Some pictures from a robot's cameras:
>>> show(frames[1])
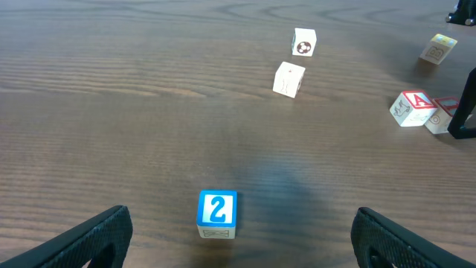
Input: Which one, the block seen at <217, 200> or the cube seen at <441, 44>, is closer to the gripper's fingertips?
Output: the block
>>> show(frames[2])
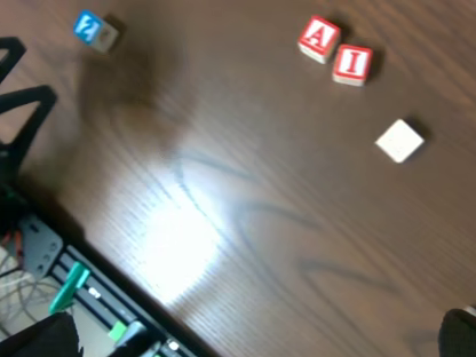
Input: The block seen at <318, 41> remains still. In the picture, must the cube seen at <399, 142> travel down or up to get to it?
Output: up
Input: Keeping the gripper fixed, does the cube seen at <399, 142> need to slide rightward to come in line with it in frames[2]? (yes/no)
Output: no
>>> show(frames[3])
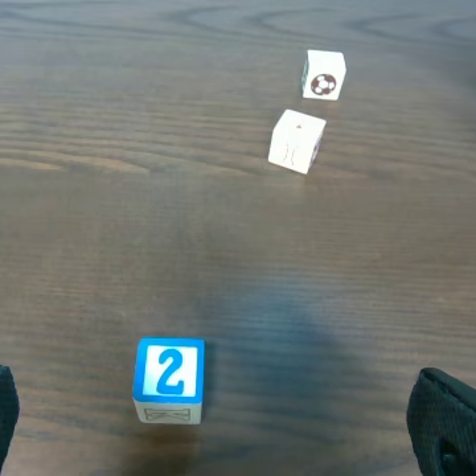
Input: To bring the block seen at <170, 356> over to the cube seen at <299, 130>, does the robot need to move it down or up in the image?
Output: up
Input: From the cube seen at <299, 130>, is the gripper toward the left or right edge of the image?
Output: left
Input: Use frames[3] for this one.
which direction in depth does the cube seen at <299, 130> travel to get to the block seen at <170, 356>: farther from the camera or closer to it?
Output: closer
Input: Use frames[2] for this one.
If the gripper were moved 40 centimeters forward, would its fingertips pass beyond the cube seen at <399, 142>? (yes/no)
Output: yes
